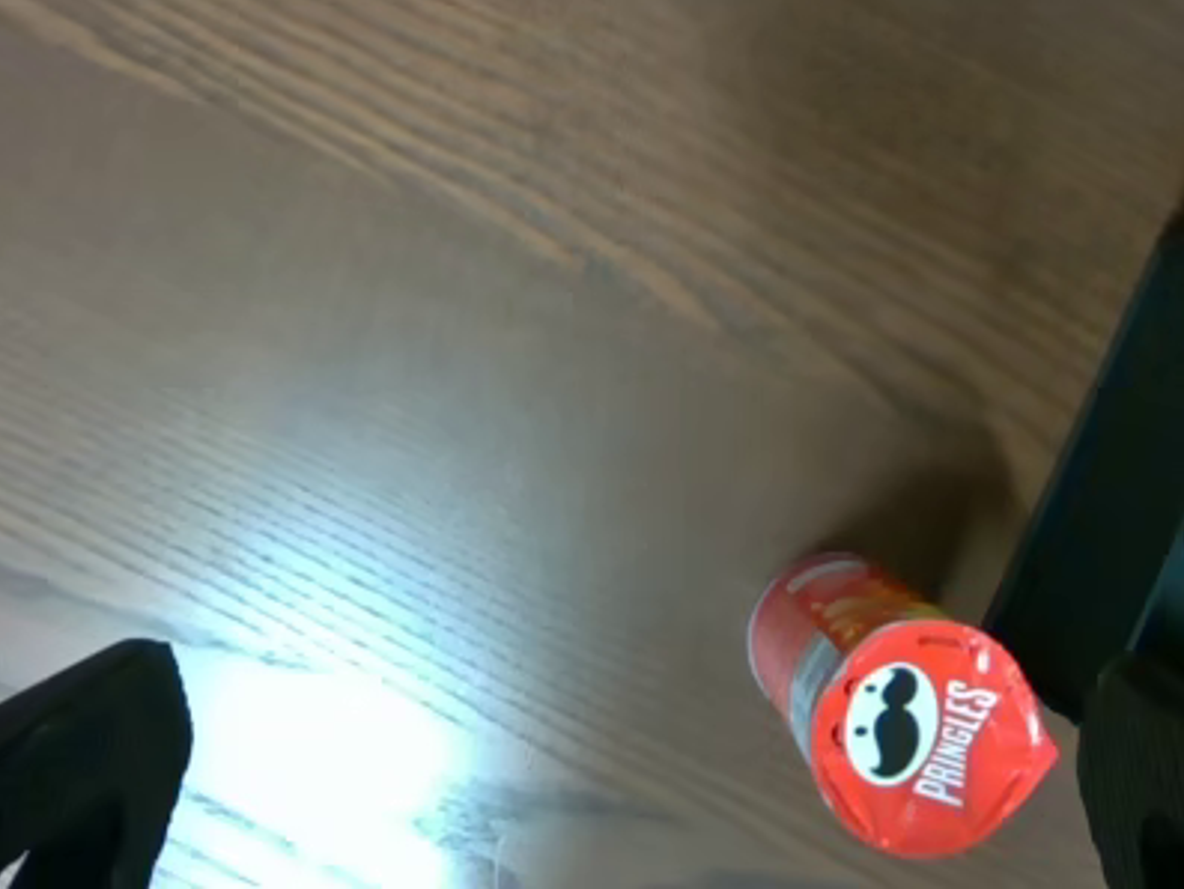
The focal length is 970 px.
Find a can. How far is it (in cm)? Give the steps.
Position in the image: (902, 696)
Endpoints: (800, 751), (993, 644)
Apparent span = √((993 − 800)² + (751 − 644)²) = 221 px
Real span ≈ 6.5 cm
Distance = focal length × real span / apparent span = 970 × 6.5 / 221 = 28.5 cm
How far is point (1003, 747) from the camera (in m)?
0.287
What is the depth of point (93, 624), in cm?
36.7
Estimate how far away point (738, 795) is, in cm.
38.3
